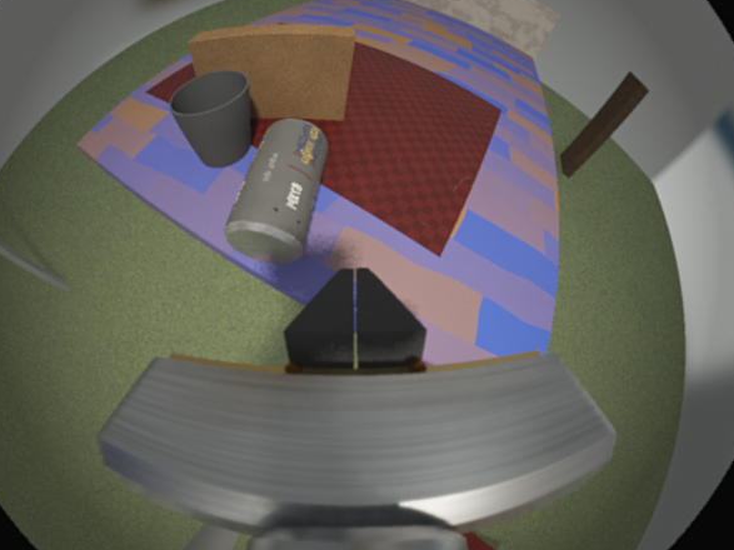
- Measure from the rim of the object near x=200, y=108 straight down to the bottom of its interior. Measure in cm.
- 8 centimeters
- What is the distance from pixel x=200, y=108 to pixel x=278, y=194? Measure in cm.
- 18 centimeters
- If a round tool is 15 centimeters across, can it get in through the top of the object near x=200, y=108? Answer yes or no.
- no
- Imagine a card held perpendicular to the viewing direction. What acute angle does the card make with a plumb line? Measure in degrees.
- 68 deg
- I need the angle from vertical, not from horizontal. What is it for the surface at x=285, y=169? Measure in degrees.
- 75 deg
